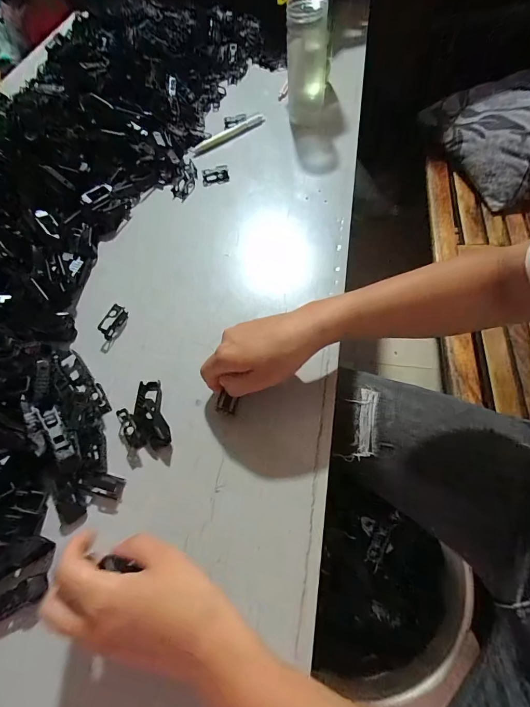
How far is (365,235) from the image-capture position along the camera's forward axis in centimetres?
101.0

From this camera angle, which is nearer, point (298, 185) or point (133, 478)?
point (133, 478)

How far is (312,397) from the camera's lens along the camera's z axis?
36.3 centimetres

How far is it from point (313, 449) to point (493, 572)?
25.4 cm

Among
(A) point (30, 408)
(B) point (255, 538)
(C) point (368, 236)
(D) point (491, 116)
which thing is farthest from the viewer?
(C) point (368, 236)

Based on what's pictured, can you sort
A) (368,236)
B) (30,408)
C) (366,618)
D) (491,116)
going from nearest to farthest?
(30,408) → (366,618) → (491,116) → (368,236)

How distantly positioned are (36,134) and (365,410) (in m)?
0.598

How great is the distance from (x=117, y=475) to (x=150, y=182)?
434 mm

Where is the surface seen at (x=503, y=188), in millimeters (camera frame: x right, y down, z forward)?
(517, -358, 779)

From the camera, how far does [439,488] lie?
0.423 metres

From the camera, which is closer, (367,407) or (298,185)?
(367,407)

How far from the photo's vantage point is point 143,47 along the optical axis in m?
0.627

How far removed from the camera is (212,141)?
57.7 cm

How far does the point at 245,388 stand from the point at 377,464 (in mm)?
224

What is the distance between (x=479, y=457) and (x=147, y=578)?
36.9 cm

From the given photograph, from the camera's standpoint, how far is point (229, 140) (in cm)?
58.3

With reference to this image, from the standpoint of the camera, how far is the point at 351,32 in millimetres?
750

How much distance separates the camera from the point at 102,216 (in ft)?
1.618

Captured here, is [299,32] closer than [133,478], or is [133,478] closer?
[133,478]

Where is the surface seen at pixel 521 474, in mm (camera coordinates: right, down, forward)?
(278, 130, 399)

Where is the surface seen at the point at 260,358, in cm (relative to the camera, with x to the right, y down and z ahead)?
(-0.4, 0.4, 30.4)

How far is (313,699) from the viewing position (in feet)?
0.699

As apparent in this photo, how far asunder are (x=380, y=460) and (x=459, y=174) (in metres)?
0.728
